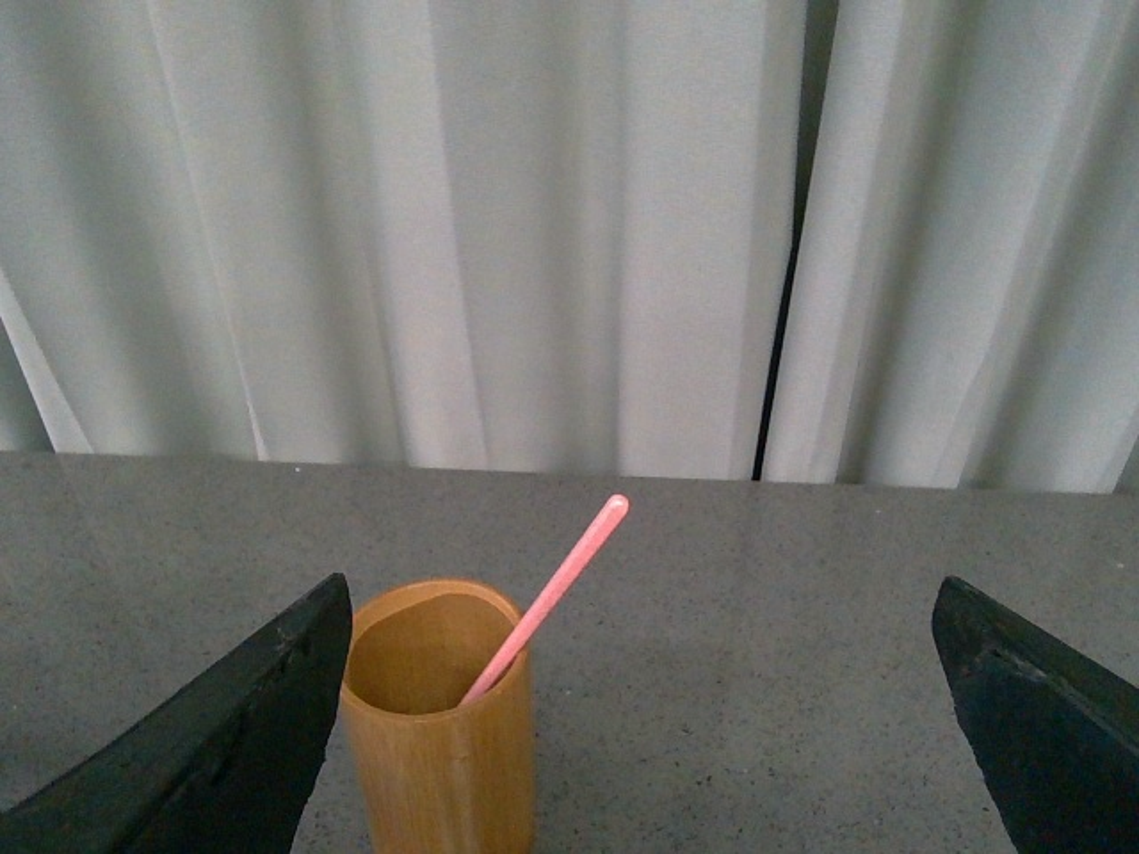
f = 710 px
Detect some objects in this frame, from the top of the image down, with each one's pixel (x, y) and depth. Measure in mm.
- white curtain: [556, 235]; 558 mm
- pink straw: [614, 509]; 249 mm
- orange cup: [436, 774]; 272 mm

